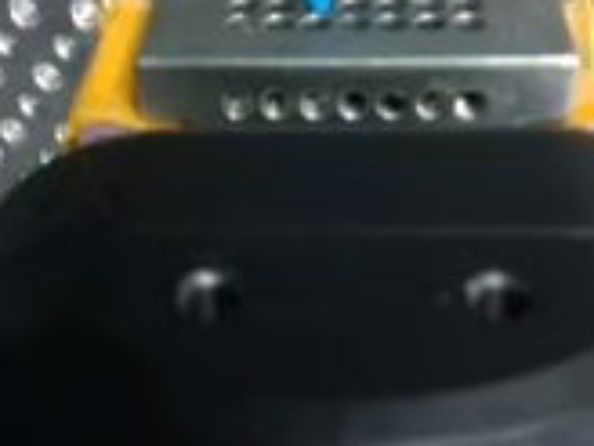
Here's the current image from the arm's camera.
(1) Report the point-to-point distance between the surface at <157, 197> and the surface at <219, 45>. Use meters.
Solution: Roughly 0.040 m.
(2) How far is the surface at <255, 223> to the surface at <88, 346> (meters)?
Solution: Roughly 0.016 m.
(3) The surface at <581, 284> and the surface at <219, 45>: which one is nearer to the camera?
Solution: The surface at <581, 284>.
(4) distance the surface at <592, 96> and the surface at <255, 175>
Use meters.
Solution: Roughly 0.052 m.
